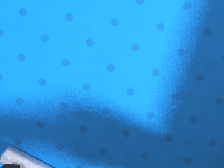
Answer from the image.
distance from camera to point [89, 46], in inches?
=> That's 4.5 inches.
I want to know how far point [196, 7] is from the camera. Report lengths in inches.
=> Approximately 4.2 inches.
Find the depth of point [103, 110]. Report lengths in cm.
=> Approximately 11.9 centimetres.
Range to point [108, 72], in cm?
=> It's 11.5 centimetres away.
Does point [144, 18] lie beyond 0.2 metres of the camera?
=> Nope
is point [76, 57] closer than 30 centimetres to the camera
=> Yep
